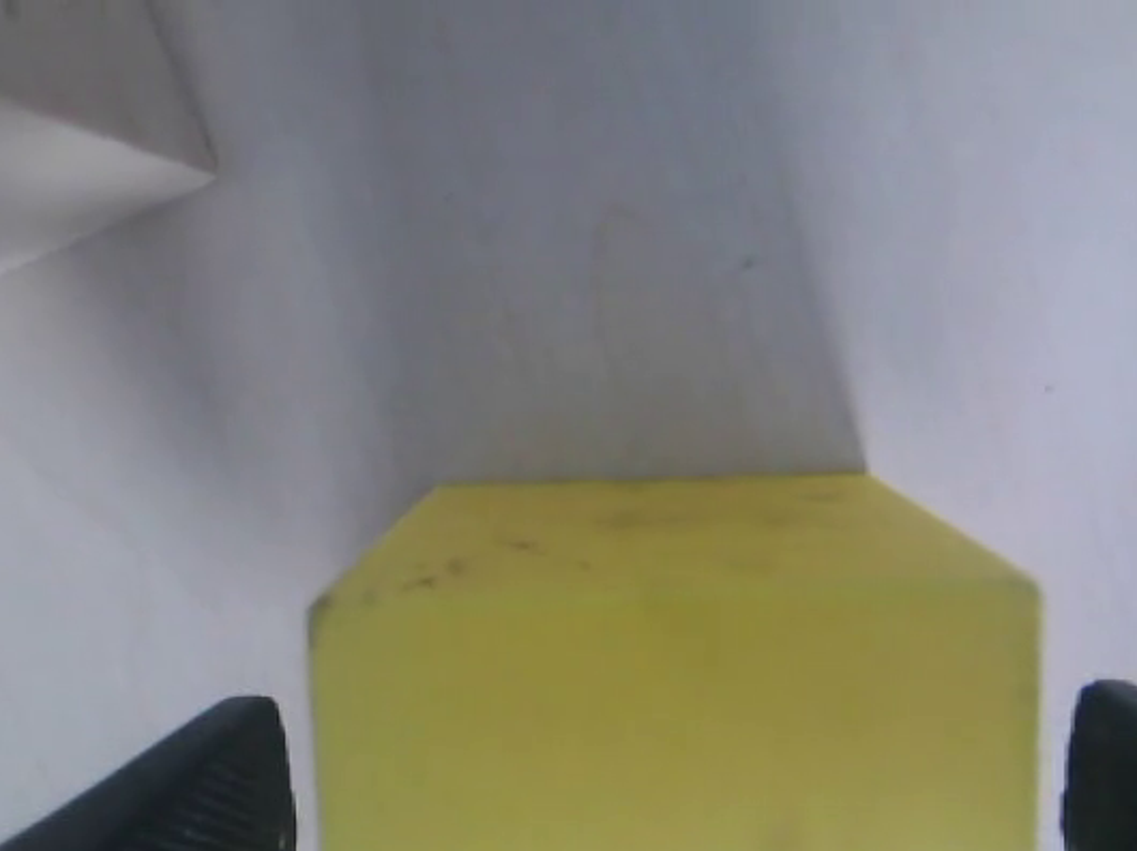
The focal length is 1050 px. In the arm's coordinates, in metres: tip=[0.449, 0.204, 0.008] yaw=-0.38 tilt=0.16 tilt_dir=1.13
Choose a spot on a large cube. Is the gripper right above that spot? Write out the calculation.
Large cube: pixel (676, 751)
Spot straight below the gripper: (678, 768)
Offset right in the image ~ -0.002 m
Offset up in the image ~ 0.018 m
Image right, in the arm's axes = (cos(yaw), sin(yaw)) = (cos(-0.38), sin(-0.38)) = (0.929, -0.371)
Image up, in the arm's axes = (-sin(yaw), cos(yaw)) = (0.371, 0.929)
Move = offset right * image right + offset up * image up = -0.002 * (0.929, -0.371) + 0.018 * (0.371, 0.929) = (0.005, 0.017) m
Goal = tip + move = (0.449, 0.204) + (0.005, 0.017) = (0.454, 0.221) m
Distance to move = sqrt(0.005**2 + 0.017**2) = 0.018 m
Lined up (within 0.02 m)? 0.018 < 0.02, so yes
